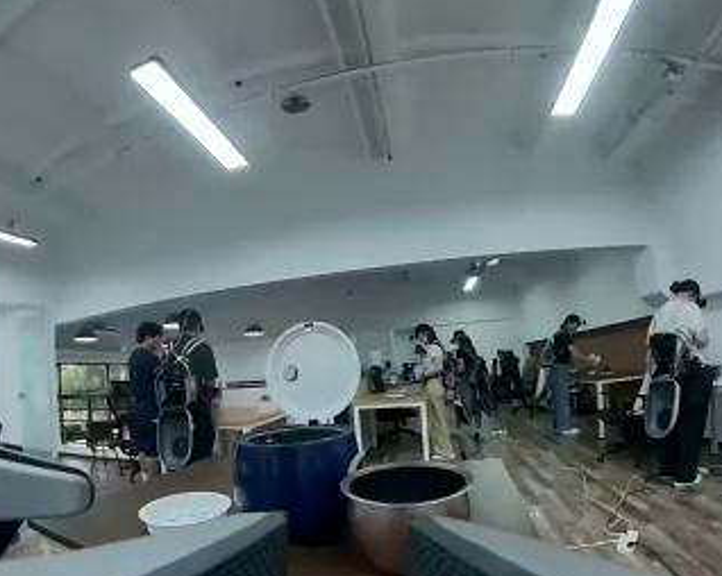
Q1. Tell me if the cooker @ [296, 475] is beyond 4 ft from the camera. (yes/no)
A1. no

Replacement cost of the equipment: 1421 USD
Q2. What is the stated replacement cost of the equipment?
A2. 1421 USD

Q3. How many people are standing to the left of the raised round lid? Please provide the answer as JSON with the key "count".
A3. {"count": 2}

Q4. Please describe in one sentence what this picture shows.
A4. The picture shows a blue cooker with its white lid raised, beside a copper-coloured pot and a shallow white dish on a table, with several people standing at work tables in a large room behind.

